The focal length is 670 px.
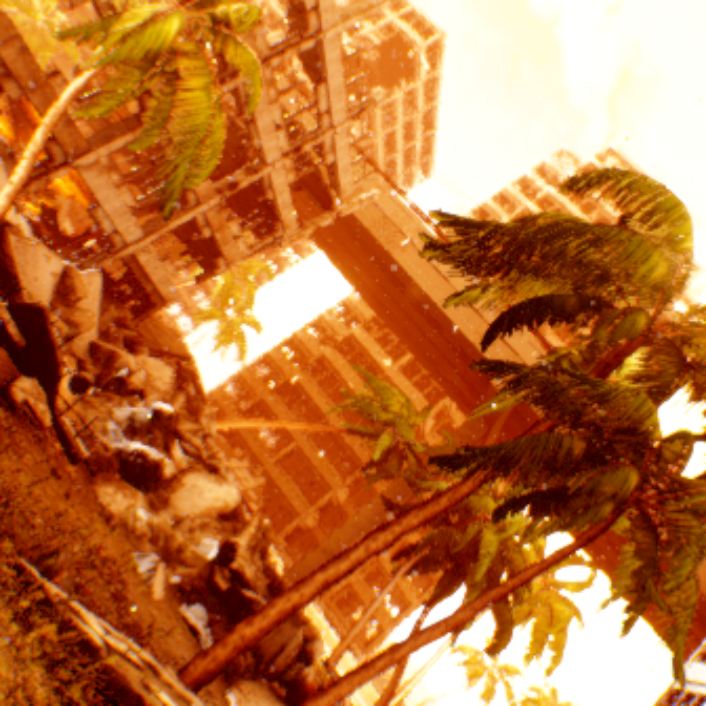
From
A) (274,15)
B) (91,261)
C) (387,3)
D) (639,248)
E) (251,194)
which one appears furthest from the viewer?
(274,15)

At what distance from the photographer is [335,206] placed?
33.5 metres

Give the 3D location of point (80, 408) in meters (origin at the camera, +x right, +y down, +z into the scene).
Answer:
(-6.84, 1.30, 18.83)

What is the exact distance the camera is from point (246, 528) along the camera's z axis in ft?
61.7

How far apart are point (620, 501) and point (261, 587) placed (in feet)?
33.5

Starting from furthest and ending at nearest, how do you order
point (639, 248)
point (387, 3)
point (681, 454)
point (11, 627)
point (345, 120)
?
point (345, 120), point (387, 3), point (639, 248), point (681, 454), point (11, 627)

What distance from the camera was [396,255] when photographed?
1621 inches

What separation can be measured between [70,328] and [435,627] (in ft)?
51.8

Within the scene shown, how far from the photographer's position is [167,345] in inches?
1311

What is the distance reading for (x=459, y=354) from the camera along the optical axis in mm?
42380

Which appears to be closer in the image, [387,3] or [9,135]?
[387,3]

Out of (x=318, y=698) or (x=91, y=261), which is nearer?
(x=318, y=698)

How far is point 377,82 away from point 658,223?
70.0m

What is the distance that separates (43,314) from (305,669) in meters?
9.38

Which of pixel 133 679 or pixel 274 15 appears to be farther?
pixel 274 15

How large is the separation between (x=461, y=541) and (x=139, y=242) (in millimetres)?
17868

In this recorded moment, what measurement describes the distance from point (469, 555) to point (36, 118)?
1102 inches

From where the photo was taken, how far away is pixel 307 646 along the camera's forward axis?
18361 mm

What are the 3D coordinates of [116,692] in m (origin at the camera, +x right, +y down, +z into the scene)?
(-2.69, 3.94, 8.87)

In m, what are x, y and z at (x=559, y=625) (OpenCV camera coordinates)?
(11.73, 14.92, 37.64)

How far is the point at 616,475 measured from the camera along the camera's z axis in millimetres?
8348

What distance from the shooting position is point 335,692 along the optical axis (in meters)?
9.40

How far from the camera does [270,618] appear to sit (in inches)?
464
